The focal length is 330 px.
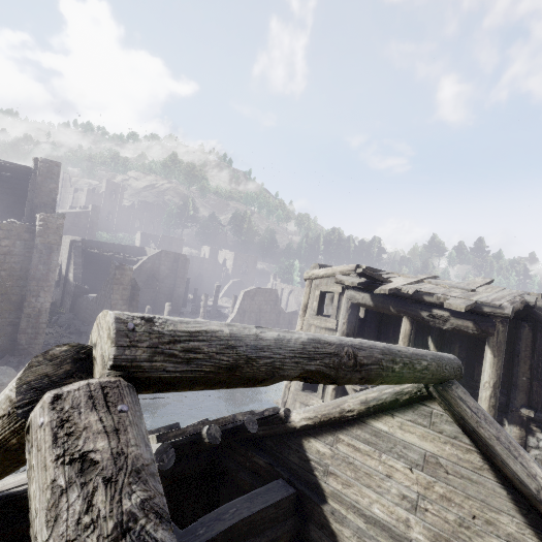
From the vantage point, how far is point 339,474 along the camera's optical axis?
217 inches

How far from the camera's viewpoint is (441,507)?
14.5 ft

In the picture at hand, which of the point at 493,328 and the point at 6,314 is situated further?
the point at 6,314

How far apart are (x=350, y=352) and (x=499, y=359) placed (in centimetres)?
670

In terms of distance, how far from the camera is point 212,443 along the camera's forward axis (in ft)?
16.1

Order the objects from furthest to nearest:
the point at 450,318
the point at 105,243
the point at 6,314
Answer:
the point at 105,243, the point at 6,314, the point at 450,318

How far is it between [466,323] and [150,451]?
28.2ft

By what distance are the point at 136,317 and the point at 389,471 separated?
4.89 meters

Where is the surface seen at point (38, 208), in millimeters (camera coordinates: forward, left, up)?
(24399, 16196, 4403)

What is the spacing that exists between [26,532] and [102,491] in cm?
589

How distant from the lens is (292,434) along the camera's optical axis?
6325 millimetres

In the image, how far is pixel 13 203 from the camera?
28.2 meters

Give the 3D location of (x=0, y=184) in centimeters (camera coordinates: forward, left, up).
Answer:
(2756, 2117, 681)

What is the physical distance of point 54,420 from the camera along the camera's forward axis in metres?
1.42

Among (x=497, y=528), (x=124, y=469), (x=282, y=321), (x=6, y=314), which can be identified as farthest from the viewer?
(x=282, y=321)

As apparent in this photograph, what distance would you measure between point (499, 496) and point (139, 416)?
4.75 metres

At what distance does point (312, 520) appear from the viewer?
5.59m

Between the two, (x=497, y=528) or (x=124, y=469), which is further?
(x=497, y=528)

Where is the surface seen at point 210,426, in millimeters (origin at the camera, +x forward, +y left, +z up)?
(5063, 889, -2345)

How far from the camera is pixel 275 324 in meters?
36.3

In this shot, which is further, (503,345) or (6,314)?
(6,314)

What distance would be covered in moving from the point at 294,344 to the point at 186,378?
916 mm

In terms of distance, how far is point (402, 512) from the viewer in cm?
474
